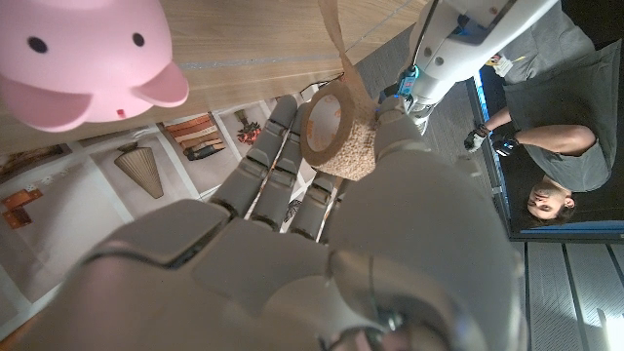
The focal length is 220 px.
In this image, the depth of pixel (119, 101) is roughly 17cm.
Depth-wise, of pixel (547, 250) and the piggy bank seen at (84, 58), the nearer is the piggy bank seen at (84, 58).
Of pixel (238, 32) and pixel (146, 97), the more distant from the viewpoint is pixel (238, 32).
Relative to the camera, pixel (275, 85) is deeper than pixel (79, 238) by 24cm.
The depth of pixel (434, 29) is 18cm.
